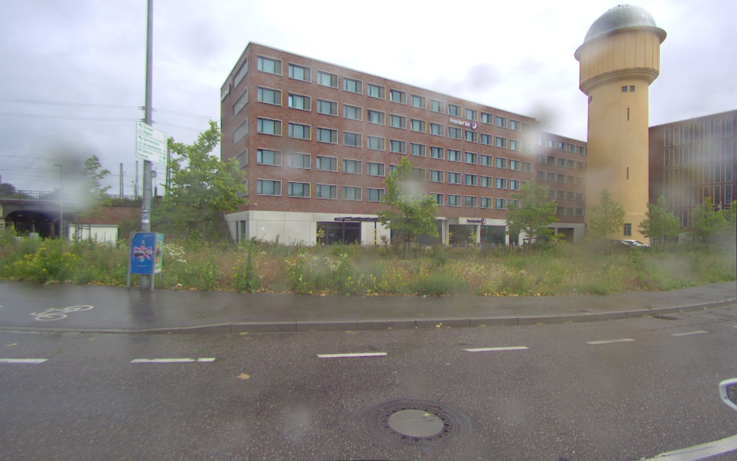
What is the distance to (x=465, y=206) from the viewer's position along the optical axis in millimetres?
54056

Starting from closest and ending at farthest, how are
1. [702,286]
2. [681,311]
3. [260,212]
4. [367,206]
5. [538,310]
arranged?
[538,310] → [681,311] → [702,286] → [260,212] → [367,206]

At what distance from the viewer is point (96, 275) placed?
913 centimetres

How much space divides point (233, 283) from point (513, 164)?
193 feet

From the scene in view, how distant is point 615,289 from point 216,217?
43479mm

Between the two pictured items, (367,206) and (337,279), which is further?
(367,206)

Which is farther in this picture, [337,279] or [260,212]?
[260,212]

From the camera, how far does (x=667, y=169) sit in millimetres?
65850

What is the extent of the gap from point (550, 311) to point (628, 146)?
214 ft

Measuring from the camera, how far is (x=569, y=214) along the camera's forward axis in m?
75.5

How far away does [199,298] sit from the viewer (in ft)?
27.5

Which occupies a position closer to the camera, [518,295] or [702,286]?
[518,295]

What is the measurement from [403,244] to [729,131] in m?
69.0

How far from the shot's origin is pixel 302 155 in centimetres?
4085

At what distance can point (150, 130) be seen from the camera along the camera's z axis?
843cm

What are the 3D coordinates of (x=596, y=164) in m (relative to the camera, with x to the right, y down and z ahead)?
(36.63, -10.67, 61.58)

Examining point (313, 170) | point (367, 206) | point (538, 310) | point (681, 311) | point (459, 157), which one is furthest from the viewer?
point (459, 157)

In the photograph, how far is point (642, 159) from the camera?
59.9m

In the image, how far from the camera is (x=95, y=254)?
399 inches

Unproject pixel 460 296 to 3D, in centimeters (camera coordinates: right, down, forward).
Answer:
(214, 146, 915)

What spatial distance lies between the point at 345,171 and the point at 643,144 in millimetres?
49526

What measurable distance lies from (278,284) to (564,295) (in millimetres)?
7557

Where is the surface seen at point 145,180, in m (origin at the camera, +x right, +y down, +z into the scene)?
(-5.04, -1.13, 8.43)
